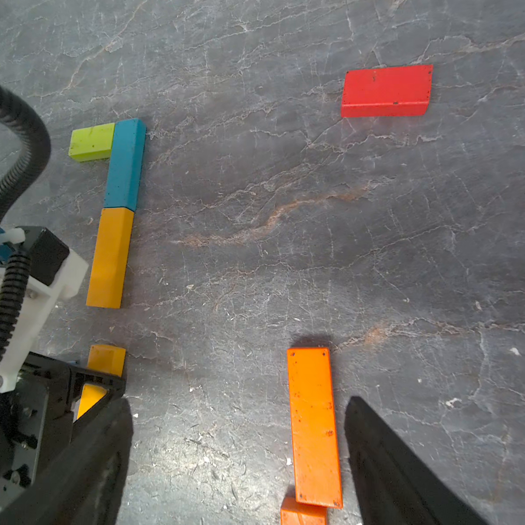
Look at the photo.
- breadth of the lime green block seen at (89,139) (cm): 3.4
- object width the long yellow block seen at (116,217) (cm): 3.3
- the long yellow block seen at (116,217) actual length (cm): 9.0
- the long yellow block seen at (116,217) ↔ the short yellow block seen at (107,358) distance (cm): 12.3
